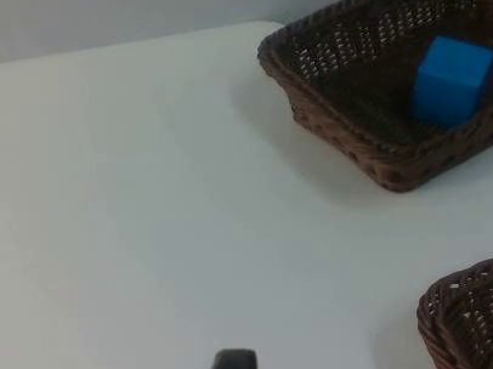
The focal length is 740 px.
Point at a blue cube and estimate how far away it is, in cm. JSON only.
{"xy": [453, 69], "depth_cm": 59.6}
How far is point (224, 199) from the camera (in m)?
0.60
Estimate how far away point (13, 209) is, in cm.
60.4
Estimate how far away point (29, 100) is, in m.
0.70
